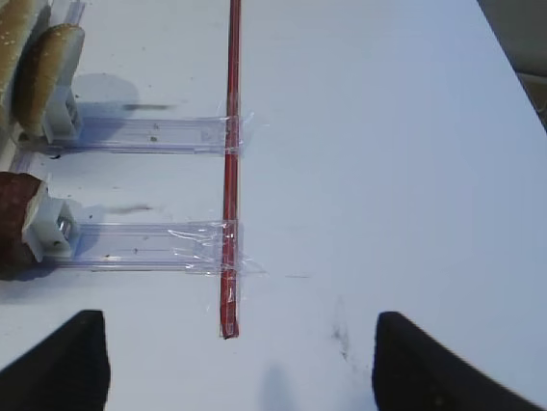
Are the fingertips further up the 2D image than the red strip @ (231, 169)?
No.
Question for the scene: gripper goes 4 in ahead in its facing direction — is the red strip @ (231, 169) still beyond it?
yes
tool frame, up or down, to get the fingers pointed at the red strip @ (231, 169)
It's down in the gripper's frame.
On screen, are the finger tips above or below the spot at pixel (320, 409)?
In the photo, the finger tips are above the spot at pixel (320, 409).
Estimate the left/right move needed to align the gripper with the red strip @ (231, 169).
From here, 0.2 in left.
